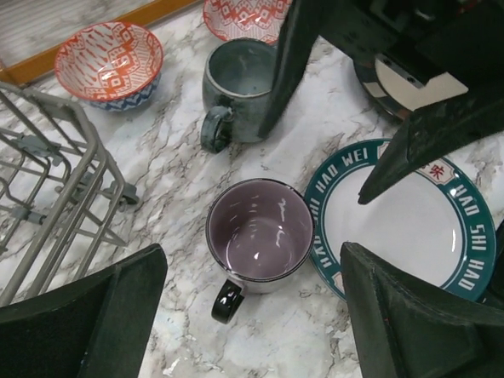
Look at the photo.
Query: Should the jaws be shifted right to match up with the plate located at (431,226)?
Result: Yes
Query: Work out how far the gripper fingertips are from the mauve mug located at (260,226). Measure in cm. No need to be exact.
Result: Close to 20 cm.
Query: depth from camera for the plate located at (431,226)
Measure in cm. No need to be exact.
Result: Around 36 cm.
